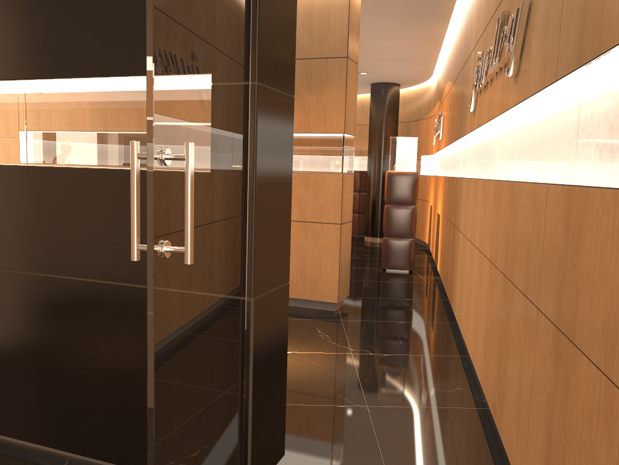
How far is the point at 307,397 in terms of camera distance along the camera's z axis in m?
3.58

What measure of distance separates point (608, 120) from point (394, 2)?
4.88 metres

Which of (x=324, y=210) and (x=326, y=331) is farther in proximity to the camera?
(x=324, y=210)

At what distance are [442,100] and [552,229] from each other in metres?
7.11

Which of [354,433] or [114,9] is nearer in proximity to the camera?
[114,9]

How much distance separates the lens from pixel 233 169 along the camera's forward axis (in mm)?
2017

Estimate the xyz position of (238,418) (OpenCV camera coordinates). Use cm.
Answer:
(-29, 76, 225)

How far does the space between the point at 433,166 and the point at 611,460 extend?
30.3 ft

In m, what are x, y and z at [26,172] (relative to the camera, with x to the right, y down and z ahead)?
(-1.35, -0.28, 2.62)

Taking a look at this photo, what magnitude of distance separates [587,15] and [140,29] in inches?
68.0

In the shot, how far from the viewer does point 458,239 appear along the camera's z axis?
5409 mm

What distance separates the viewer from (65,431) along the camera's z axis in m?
2.70

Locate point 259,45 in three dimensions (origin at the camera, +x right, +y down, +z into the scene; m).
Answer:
(-0.20, -0.74, 2.17)

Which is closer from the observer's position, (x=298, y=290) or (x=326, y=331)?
(x=326, y=331)

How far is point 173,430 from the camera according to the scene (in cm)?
158

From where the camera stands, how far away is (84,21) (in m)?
2.43

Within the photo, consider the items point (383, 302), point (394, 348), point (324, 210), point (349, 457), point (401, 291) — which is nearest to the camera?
point (349, 457)

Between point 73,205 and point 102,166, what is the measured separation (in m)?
0.24

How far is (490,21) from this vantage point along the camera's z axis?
3.96 m

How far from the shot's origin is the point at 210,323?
1.85m

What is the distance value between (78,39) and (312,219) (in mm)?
3521

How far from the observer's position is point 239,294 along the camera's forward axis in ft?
7.12

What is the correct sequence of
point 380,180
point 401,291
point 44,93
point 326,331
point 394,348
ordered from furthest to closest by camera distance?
point 380,180
point 401,291
point 326,331
point 394,348
point 44,93
